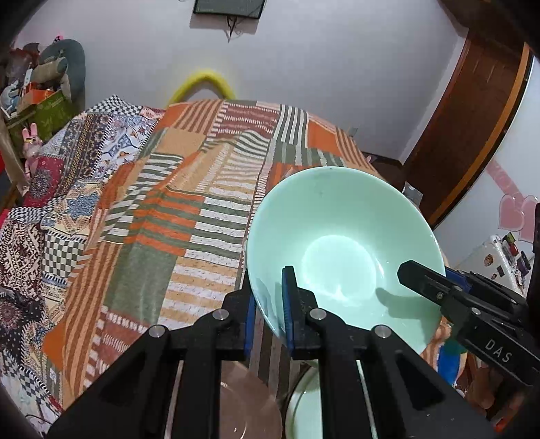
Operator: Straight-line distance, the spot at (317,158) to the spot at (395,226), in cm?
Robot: 38.8
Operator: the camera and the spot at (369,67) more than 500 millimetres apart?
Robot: Yes
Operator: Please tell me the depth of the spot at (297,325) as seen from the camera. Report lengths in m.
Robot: 0.072
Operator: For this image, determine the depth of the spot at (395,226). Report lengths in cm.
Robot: 15.6
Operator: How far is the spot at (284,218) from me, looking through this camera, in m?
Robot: 0.138
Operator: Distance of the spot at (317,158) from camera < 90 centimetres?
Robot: Yes
